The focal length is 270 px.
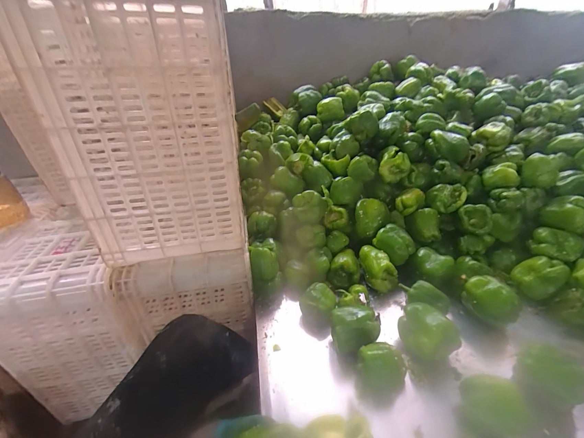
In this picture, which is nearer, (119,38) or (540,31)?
(119,38)

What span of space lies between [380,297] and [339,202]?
27.5 cm

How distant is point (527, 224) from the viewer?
0.74 metres

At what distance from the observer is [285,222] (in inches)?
28.67

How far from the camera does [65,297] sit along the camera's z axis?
22.45 inches

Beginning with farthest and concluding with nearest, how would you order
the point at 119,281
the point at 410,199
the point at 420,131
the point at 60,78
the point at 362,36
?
1. the point at 362,36
2. the point at 420,131
3. the point at 410,199
4. the point at 119,281
5. the point at 60,78

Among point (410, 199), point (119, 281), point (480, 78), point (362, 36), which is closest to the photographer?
point (119, 281)

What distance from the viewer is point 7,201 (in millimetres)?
771

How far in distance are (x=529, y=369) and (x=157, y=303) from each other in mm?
739

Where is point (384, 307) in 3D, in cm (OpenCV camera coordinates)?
(22.4, 21.3, 65.0)

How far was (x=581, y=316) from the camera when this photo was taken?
57.7cm

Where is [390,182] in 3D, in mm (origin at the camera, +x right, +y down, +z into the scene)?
(279, -102, 760)

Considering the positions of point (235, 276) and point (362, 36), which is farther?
point (362, 36)

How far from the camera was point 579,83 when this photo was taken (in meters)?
1.06

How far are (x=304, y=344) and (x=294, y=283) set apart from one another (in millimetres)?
149

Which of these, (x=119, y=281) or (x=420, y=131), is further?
(x=420, y=131)

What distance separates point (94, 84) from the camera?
16.07 inches

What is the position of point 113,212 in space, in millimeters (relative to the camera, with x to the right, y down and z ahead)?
(-337, -11, 511)

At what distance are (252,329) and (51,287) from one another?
17.44 inches

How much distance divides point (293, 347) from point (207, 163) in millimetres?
412

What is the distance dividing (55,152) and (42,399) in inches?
27.64

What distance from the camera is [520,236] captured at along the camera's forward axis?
0.75 m

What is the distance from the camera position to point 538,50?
3.737ft
